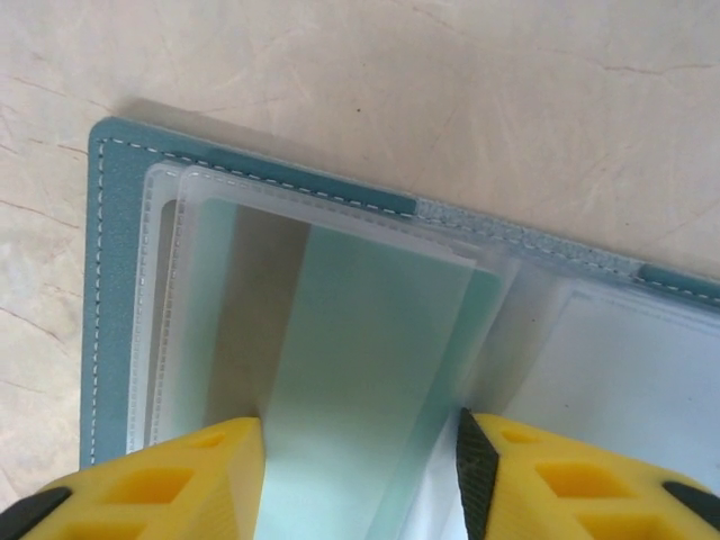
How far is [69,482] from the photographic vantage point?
0.211 feet

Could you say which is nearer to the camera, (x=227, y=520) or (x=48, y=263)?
(x=227, y=520)

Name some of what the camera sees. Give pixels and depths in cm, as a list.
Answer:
- teal-green card (371,338): 8.2 cm
- card holder (113,281): 8.8 cm

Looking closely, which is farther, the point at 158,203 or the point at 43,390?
the point at 43,390

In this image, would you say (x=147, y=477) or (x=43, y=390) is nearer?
(x=147, y=477)

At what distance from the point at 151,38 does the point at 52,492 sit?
72 millimetres

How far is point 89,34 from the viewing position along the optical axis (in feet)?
0.246

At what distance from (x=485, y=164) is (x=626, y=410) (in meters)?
0.056

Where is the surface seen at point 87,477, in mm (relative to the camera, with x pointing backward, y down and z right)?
(-65, 31, -40)

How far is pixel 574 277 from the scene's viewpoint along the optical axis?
0.078 metres

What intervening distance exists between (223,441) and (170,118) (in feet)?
0.192

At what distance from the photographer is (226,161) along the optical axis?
0.261ft

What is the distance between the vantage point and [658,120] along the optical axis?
0.074 meters

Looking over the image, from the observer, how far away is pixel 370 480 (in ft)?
0.309

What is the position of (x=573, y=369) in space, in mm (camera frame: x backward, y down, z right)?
(-84, 19, 42)

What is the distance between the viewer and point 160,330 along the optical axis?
8.9cm

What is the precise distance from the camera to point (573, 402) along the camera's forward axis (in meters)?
0.086
